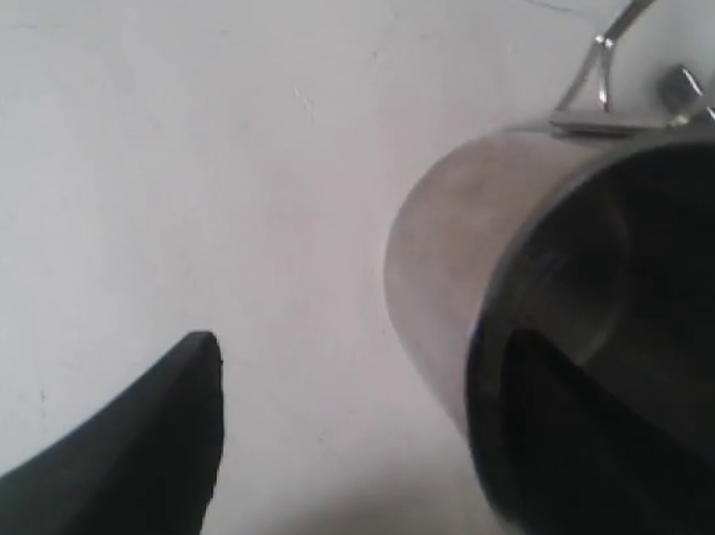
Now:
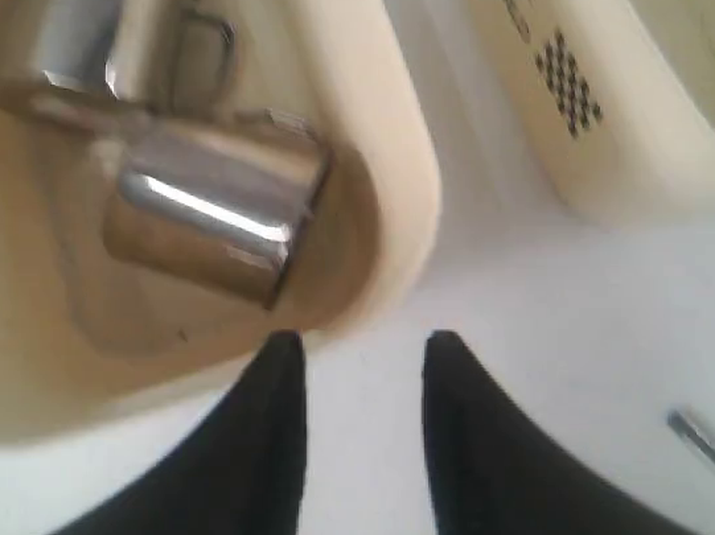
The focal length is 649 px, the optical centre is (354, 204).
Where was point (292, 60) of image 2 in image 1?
out of view
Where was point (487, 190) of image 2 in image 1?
out of view
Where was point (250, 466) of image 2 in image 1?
on the gripper
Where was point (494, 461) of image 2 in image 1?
on the gripper
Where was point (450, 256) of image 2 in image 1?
out of view
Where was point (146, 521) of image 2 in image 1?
on the gripper
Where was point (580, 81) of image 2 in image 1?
out of view
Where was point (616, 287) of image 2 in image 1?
out of view
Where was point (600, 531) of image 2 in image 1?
on the gripper
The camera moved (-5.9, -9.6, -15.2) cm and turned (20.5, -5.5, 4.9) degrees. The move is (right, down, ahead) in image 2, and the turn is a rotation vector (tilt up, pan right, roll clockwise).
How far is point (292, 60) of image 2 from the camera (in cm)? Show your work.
In image 1: out of view, so can't triangulate
Estimated depth ≈ 36.9 cm
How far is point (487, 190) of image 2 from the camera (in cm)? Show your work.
In image 1: out of view, so can't triangulate
Estimated depth ≈ 36.7 cm
